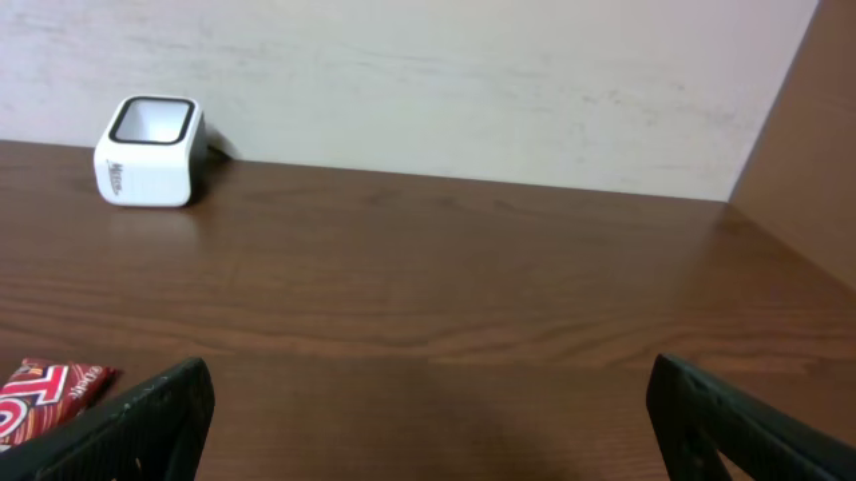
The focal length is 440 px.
Which side of the red packet @ x=48, y=392 do I put my fingers on to slide it farther from the gripper, left or right, in the camera view?
Options: right | left
right
With depth measured from the camera, does `depth(the white barcode scanner) < depth(the red packet @ x=48, y=392)` hold?
Options: no | yes
no
When painting this scene from back to front, would the white barcode scanner be painted after the red packet @ x=48, y=392?
Options: no | yes
no
